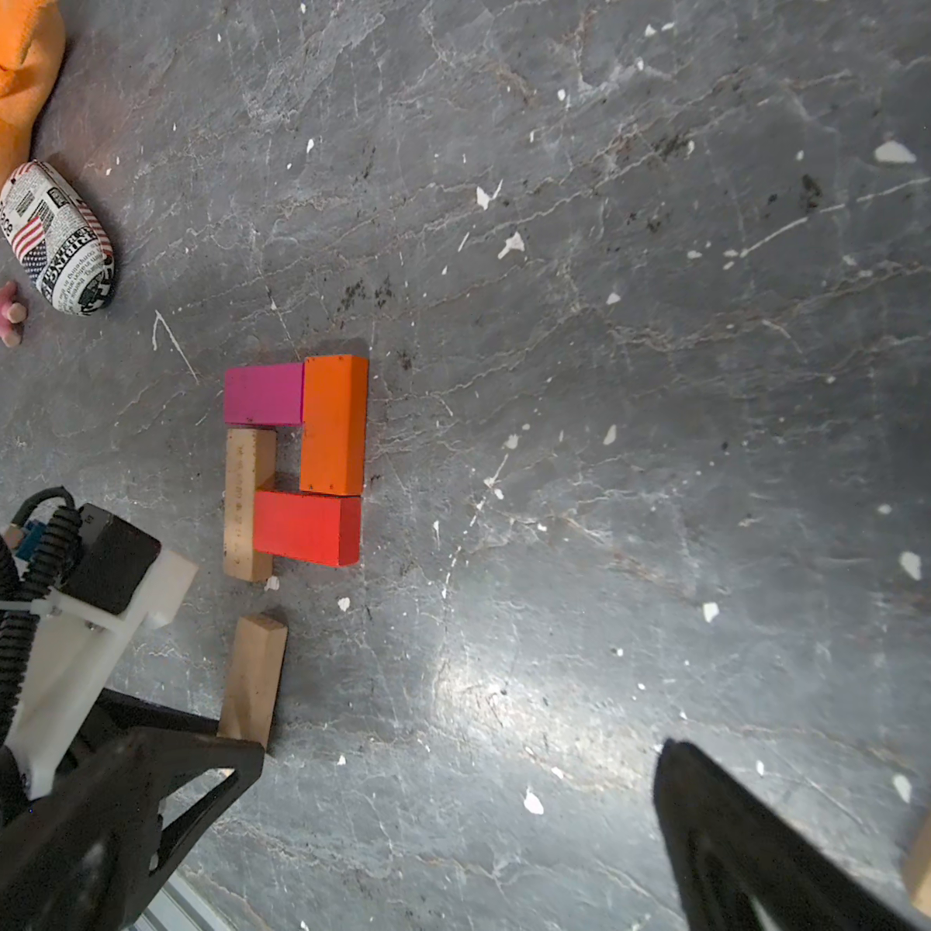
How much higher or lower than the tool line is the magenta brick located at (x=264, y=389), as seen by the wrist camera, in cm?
Up: 0.2 cm
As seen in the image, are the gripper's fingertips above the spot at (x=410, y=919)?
Yes
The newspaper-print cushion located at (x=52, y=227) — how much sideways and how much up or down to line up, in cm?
Left: 26.4 cm / up: 6.4 cm
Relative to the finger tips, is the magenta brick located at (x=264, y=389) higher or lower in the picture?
Higher
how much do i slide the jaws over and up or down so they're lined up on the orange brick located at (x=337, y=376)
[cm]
Left: 3.6 cm / up: 1.5 cm
